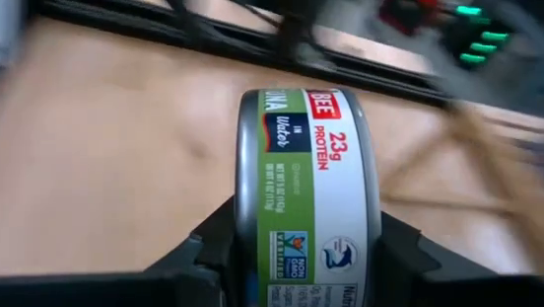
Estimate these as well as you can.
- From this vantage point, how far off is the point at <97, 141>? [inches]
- Maybe 13.6 inches.
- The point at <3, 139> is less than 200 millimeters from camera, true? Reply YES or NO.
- NO
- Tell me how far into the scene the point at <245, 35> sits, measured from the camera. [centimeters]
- 55.1 centimeters from the camera.
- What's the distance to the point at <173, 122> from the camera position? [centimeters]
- Looks like 40.4 centimeters.
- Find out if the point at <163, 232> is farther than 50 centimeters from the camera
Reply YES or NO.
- NO
